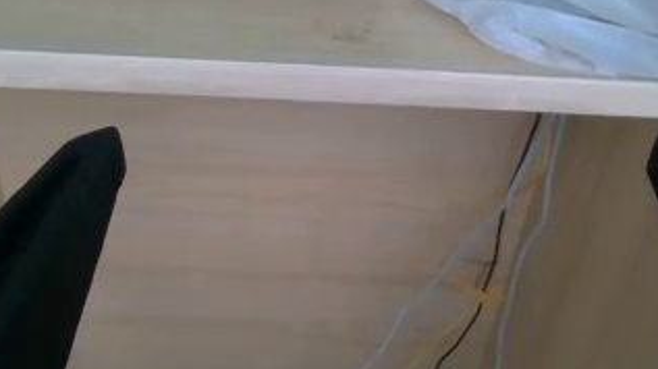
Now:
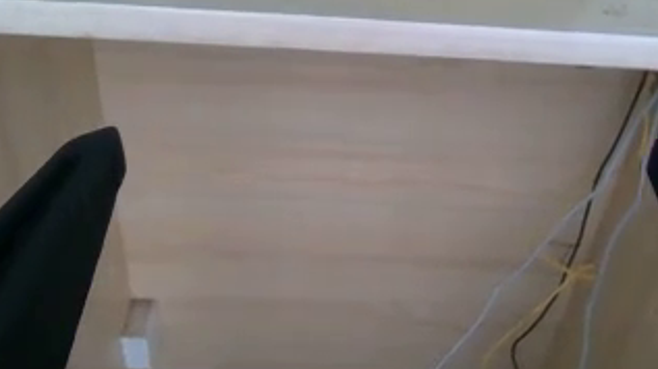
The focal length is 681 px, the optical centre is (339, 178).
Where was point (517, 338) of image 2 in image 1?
[441, 356]
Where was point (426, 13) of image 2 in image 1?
[111, 42]
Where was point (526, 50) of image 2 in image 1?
[221, 84]
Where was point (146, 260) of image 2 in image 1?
hidden
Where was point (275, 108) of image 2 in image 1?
[158, 122]
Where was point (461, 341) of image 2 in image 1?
[383, 358]
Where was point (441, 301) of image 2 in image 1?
[357, 318]
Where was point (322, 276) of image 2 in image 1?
[231, 293]
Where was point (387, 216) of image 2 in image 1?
[290, 232]
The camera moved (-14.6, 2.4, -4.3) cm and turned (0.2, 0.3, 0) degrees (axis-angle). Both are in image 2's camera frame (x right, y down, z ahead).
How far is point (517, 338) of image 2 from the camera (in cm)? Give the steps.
Same point in image 1: (441, 356)
Lens distortion: small
With the camera's turn undone = (441, 356) rotated by (-0.2, -0.3, 0) degrees = (437, 358)
Disparity in x = 437 - 517 = -80 px
Pixels from centre = 437 - 339 = 98 px
Depth = (focal length · move right - pixels from centre · move ahead) / disparity = (681 · (-14.6) - 98 · (-4.3)) / (-80) = (-9942.6 - (-421.4)) / (-80) = -9521.2 / (-80) = 119.0 cm
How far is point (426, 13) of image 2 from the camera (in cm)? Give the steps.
Same point in image 1: (111, 42)
Lens distortion: small
With the camera's turn undone = (111, 42) rotated by (-0.2, -0.3, 0) degrees = (107, 44)
Disparity in x = 107 - 426 = -319 px
Pixels from centre = 107 - 339 = -232 px
Depth = (focal length · move right - pixels from centre · move ahead) / disparity = (681 · (-14.6) - (-232) · (-4.3)) / (-319) = (-9942.6 - 997.6) / (-319) = -10940.2 / (-319) = 34.3 cm
